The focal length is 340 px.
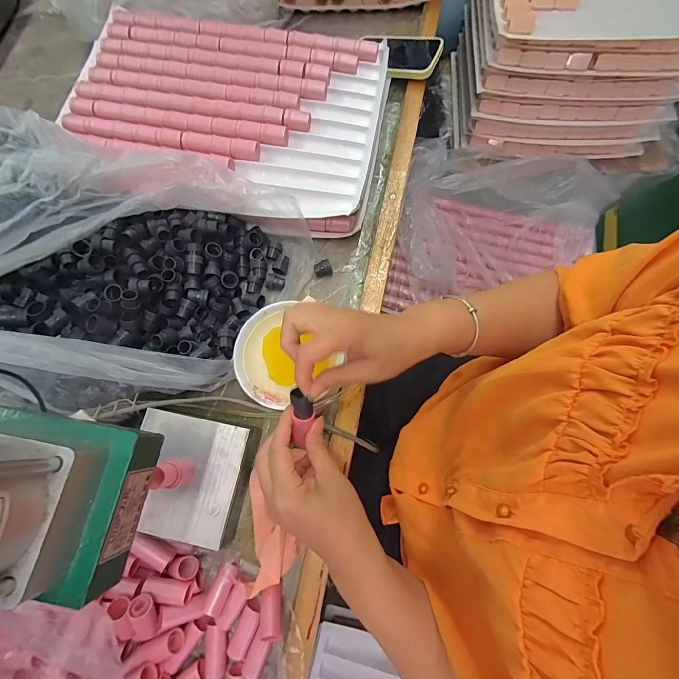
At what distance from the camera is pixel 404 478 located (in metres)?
0.402

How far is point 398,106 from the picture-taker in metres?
0.555

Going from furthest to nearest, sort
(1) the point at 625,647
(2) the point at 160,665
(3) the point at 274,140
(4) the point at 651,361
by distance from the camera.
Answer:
(3) the point at 274,140, (2) the point at 160,665, (4) the point at 651,361, (1) the point at 625,647

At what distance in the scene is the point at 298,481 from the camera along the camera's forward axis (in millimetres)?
279

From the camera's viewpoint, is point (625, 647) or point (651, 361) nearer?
point (625, 647)

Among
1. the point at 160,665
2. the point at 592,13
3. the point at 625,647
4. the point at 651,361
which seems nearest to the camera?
the point at 625,647

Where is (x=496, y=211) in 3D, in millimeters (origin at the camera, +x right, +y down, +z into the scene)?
(360, -292, 775)

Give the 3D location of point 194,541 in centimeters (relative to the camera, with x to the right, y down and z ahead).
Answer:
(-14.8, 20.6, 34.5)

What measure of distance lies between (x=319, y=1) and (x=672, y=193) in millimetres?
1510

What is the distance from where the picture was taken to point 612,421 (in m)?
0.198

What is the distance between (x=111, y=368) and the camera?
36.2 centimetres

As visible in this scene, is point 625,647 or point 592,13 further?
point 592,13

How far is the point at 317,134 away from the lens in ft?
1.563

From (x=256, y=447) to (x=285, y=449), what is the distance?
0.139 m

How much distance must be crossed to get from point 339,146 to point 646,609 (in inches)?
20.46

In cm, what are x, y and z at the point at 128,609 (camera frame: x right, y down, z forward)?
(-20.2, 25.9, 32.4)

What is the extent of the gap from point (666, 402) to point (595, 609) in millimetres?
113

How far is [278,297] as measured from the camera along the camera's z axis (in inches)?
18.22

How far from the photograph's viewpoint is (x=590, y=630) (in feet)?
0.547

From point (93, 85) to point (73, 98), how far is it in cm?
3.4

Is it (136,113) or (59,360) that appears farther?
(136,113)

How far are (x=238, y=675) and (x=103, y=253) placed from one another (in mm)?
481

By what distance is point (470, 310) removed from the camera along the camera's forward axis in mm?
319
